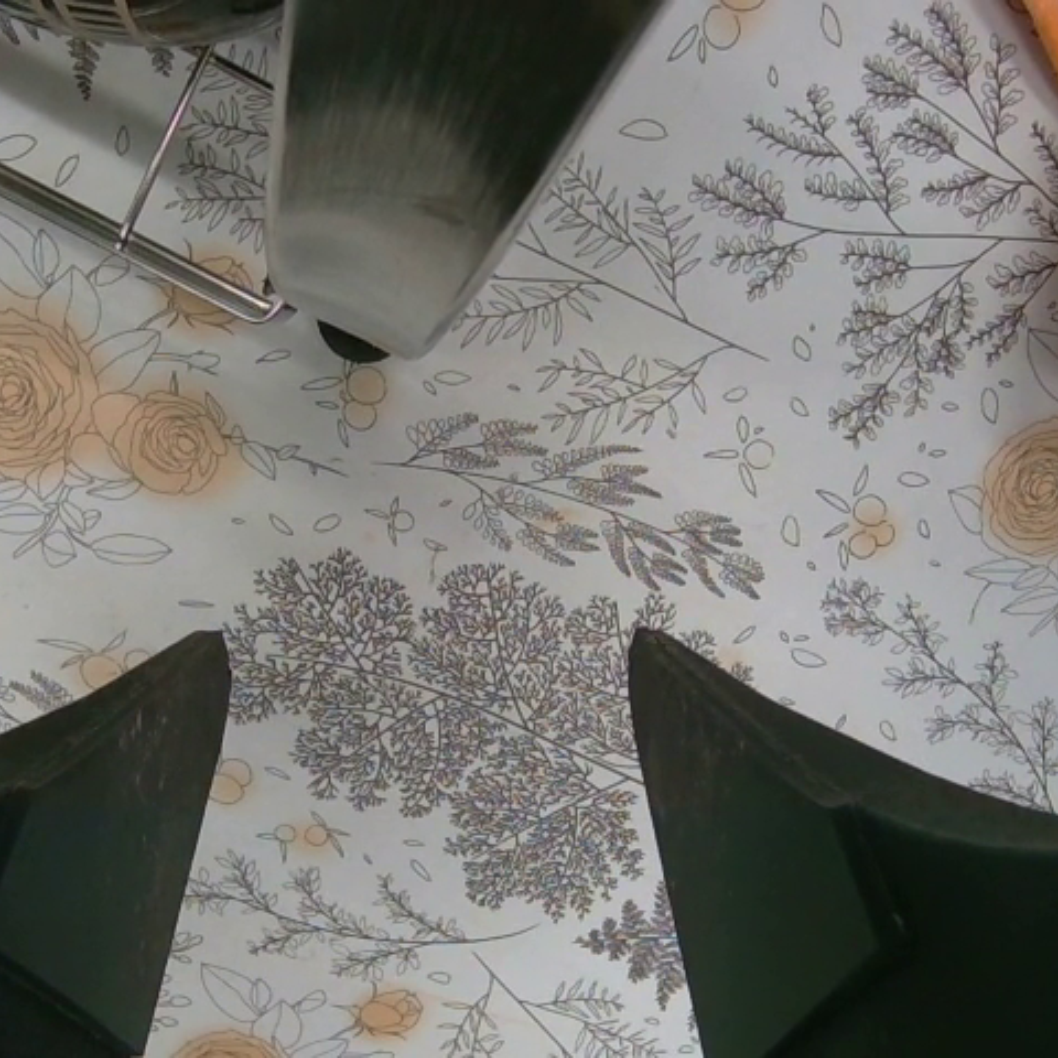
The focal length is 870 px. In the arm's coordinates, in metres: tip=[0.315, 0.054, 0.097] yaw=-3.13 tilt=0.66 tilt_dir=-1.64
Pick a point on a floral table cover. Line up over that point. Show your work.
Floral table cover: at (774, 402)
Spot straight below the gripper: (410, 542)
Offset right in the image: about 0.096 m
Offset up in the image: about 0.038 m
Image right, in the arm's axes = (cos(yaw), sin(yaw)) = (cos(-3.13), sin(-3.13)) = (-1.000, -0.012)
Image up, in the arm's axes = (-sin(yaw), cos(yaw)) = (0.012, -1.000)
Move = offset right * image right + offset up * image up = 0.096 * (-1.000, -0.012) + 0.038 * (0.012, -1.000) = (-0.096, -0.039) m
New position = tip + move = (0.315, 0.054) + (-0.096, -0.039) = (0.219, 0.015) m
Distance to move = sqrt((-0.096)^2 + (-0.039)^2) = 0.104 m
Lined up before the move (within 0.02 m)? 0.104 >= 0.02, so no
